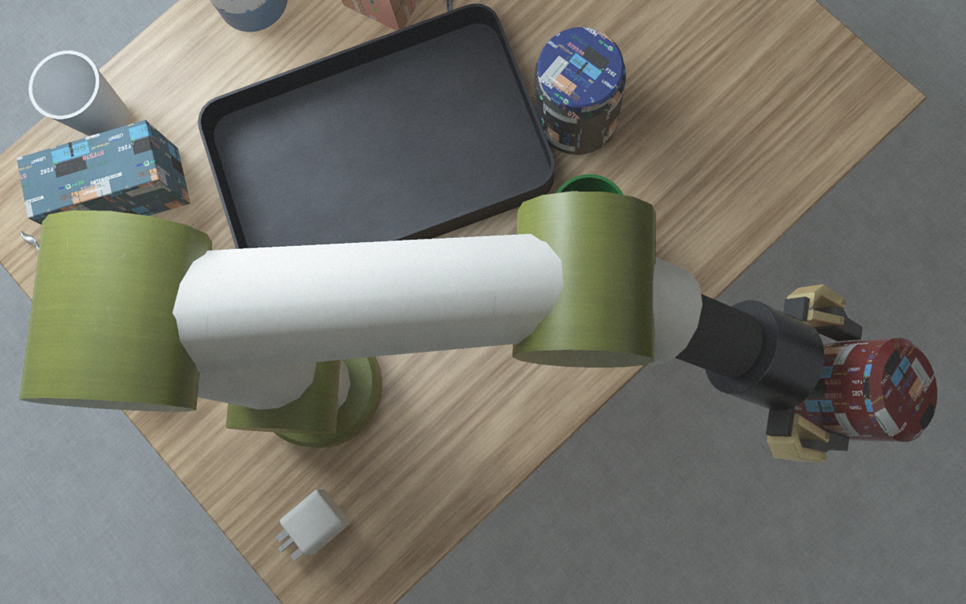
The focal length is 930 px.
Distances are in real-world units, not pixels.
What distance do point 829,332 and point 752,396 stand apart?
4.26 inches

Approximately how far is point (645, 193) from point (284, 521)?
46.2 cm

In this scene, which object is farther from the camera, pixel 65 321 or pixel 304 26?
pixel 304 26

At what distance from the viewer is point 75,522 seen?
1.526 metres

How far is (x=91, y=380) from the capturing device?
0.467m

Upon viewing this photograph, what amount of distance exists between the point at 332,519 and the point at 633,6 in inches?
23.09

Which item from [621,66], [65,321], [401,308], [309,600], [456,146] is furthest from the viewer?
[456,146]

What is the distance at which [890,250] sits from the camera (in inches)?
59.42

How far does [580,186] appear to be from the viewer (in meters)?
0.821

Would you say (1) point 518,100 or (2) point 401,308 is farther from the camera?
(1) point 518,100

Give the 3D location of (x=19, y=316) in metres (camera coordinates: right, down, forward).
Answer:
(-0.793, 0.025, 1.599)

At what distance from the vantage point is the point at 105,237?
48.1cm

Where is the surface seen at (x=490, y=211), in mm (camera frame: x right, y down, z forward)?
(7, -88, 903)

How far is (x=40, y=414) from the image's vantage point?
1.564 meters

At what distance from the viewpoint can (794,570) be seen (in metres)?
1.430

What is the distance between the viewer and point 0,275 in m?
1.615

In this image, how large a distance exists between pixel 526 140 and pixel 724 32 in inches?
8.99
